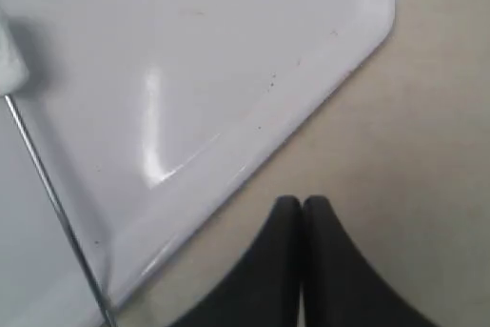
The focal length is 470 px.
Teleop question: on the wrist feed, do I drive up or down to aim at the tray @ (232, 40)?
up
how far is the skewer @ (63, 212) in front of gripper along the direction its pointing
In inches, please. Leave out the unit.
1.5
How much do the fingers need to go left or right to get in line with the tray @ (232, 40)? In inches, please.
left: 1.2
